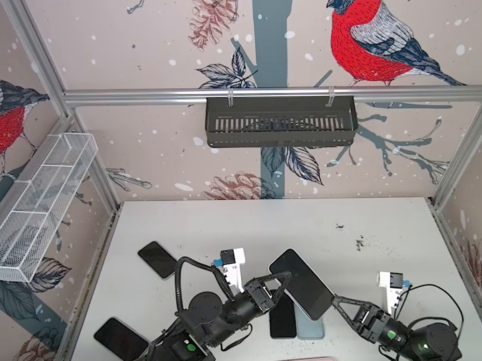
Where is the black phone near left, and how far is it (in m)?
(118, 332), 0.924 m
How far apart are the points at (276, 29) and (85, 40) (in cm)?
49.1
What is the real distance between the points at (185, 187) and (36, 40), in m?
0.588
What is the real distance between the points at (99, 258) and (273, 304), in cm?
77.1
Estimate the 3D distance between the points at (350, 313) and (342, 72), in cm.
66.5
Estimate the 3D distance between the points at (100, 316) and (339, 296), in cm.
67.2
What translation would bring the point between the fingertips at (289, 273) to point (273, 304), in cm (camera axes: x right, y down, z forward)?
-3.6, 5.2, -4.9
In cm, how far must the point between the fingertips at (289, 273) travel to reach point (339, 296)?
11.5
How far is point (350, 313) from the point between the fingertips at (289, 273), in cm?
15.3
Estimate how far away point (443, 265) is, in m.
1.090
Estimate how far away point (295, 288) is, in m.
0.700
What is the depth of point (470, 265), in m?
1.110
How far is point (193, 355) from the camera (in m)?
0.590
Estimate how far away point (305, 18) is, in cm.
85.9
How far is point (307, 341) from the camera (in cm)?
90.7
